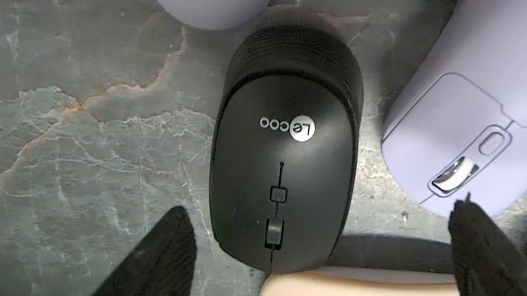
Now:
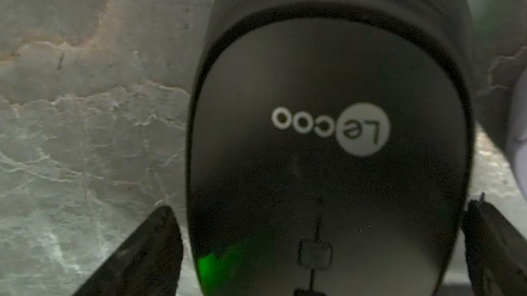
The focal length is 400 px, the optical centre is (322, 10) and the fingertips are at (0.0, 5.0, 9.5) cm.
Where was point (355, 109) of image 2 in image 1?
[298, 118]
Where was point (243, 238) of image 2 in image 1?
[240, 189]
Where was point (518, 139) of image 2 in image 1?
[384, 138]
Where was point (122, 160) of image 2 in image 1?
[164, 158]
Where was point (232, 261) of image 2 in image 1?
[233, 205]
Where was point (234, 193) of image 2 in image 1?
[236, 163]
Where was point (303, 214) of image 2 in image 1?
[272, 172]
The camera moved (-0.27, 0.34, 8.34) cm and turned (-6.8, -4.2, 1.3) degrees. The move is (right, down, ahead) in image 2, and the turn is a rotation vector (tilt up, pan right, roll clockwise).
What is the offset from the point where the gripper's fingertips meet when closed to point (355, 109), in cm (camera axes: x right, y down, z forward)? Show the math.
Same point in image 1: (298, 118)
Lens distortion: small, but non-square pixels can throw off triangulation
Depth: about 7.0 cm
Right of the camera = (x - centre x) * depth / focal length = (355 - 322) * 7.0 / 400 = 0.6 cm
Down from the camera = (y - centre y) * depth / focal length = (109 - 10) * 7.0 / 400 = 1.7 cm
Offset = (right, down, depth) - fingertips = (0.6, 1.7, 7.0) - (0.0, 5.0, 9.5) = (0.6, -3.3, -2.5) cm
Between the fingers? no
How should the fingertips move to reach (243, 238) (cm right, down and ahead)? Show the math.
Same point in image 1: (240, 189)
Lens distortion: small
Without the rotation = (240, 189) rotated by (6.8, 4.2, -1.3) degrees = (276, 134)
Disparity in y = 134 - 238 = -104 px
Pixels from centre = 134 - 10 = 124 px
Depth = (focal length * move down - pixels from centre * move ahead) / disparity = (400 * 0.34 - 124 * 8.34) / (-104) = (136 - 1034.16) / (-104) = -898.16 / (-104) = 8.6 cm
Right of the camera: about -1.7 cm
Down from the camera: about 4.6 cm
Offset = (right, down, depth) - fingertips = (-1.7, 4.6, 8.6) - (0.0, 5.0, 9.5) = (-1.7, -0.4, -0.9) cm
Between the fingers? yes
